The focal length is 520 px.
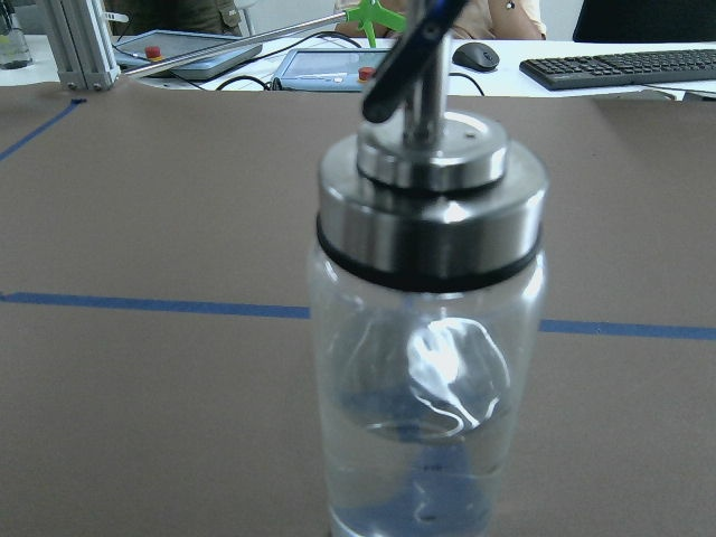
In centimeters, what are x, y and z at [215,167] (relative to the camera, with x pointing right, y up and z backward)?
(-13.4, 9.3, -48.3)

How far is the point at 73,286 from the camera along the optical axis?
0.343 m

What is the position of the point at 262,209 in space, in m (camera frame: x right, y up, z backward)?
(-0.079, 0.047, -0.421)

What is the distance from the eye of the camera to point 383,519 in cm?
19.2

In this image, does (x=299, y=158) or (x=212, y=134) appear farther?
(x=212, y=134)

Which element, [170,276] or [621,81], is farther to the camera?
[621,81]

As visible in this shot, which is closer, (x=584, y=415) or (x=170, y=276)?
(x=584, y=415)

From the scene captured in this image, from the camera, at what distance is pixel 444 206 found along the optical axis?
0.395ft

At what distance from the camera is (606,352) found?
0.293m

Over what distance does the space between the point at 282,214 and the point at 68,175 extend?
21.5 centimetres

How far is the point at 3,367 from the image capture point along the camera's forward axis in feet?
0.940

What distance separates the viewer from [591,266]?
1.176 ft

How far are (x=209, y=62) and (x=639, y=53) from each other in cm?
86.3

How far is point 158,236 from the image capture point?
391 mm

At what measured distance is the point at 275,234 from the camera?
0.393m

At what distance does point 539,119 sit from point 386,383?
0.499 m

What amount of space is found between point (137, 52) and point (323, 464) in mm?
1049

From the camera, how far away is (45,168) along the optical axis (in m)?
0.482

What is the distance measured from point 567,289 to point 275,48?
1.002m

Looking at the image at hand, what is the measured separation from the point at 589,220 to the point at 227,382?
29.7 cm

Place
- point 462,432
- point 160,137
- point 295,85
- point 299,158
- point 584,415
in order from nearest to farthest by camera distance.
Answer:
1. point 462,432
2. point 584,415
3. point 299,158
4. point 160,137
5. point 295,85

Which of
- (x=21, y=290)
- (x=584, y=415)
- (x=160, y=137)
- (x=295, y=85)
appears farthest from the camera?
(x=295, y=85)

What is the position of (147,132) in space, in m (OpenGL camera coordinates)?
(-0.225, 0.142, -0.548)
